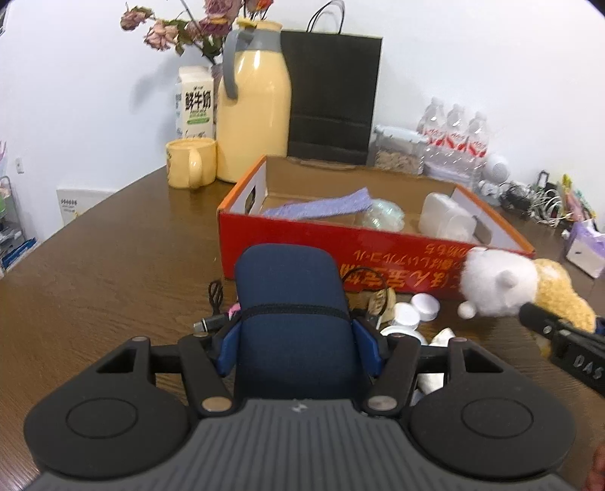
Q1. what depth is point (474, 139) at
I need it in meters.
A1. 0.576 m

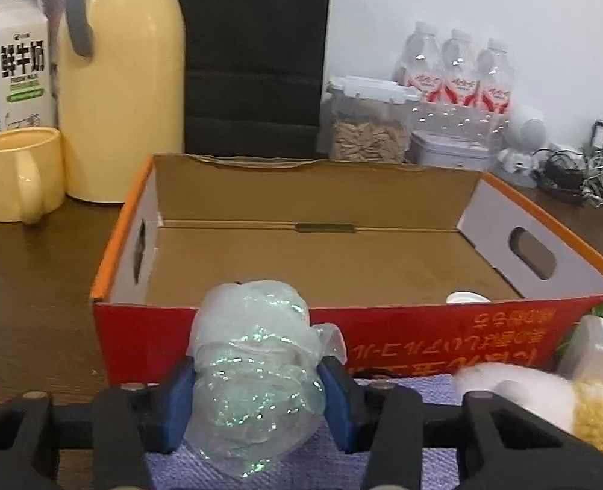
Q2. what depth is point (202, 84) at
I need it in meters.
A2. 0.538 m

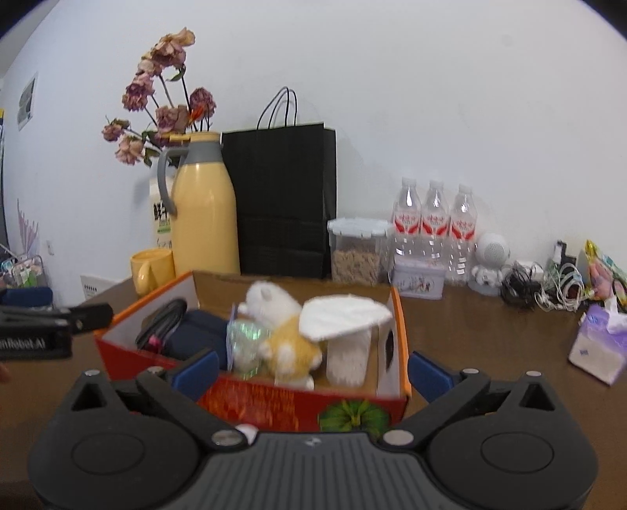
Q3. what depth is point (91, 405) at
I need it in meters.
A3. 0.064 m

